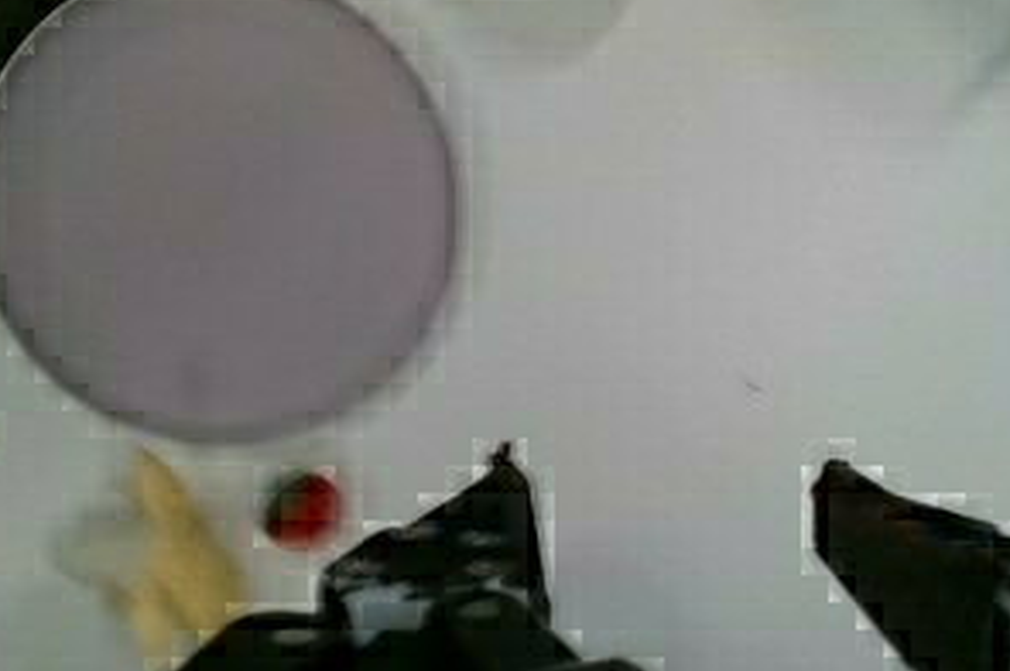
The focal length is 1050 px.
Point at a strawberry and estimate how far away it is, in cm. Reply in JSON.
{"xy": [303, 504], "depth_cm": 52.4}
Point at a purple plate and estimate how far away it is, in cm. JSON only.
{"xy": [210, 203], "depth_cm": 46.8}
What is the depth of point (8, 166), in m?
0.459
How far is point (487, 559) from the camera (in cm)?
12.6
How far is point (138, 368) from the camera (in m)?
0.464
